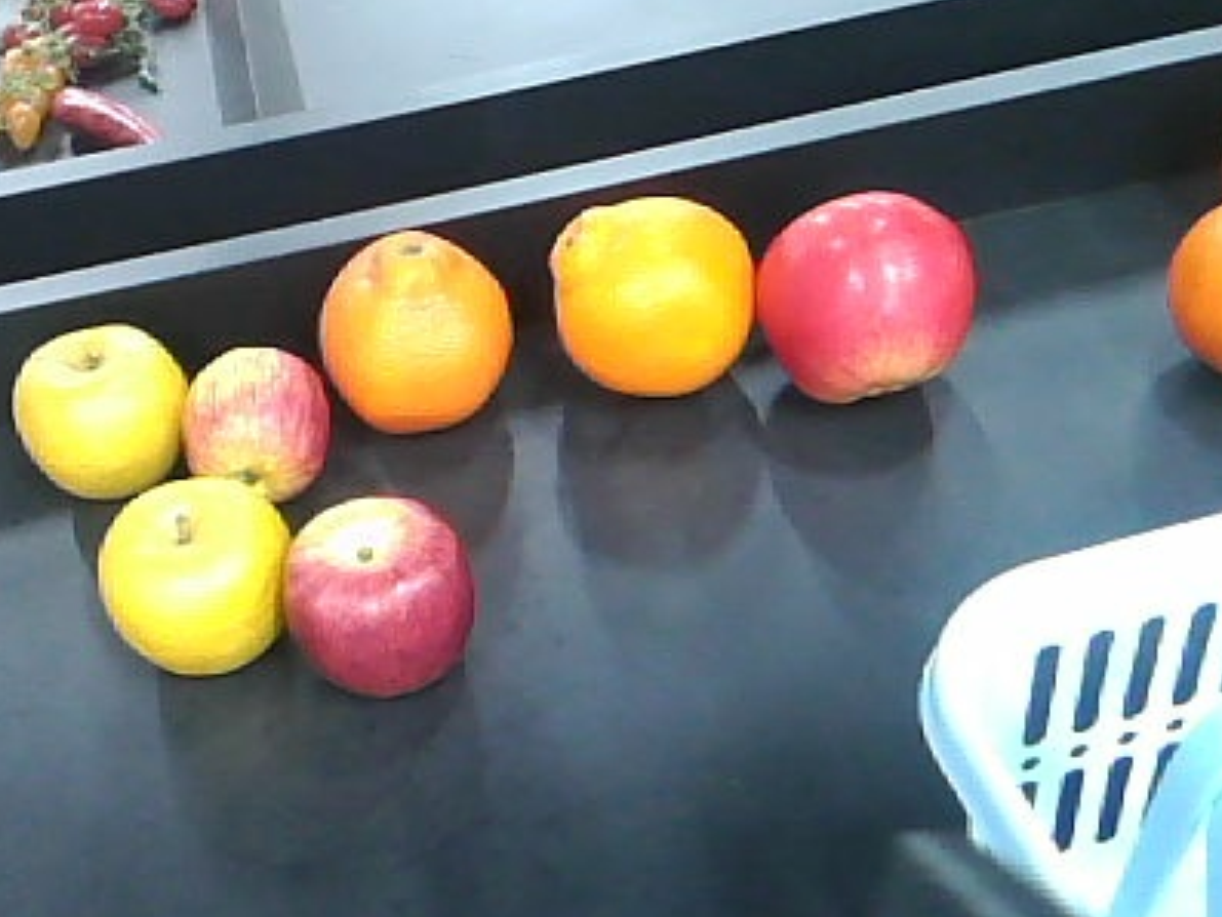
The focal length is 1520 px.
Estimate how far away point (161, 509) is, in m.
0.627
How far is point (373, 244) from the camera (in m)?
0.707
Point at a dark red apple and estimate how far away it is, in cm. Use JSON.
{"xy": [866, 287], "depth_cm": 65.4}
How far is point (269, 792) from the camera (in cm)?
60.1
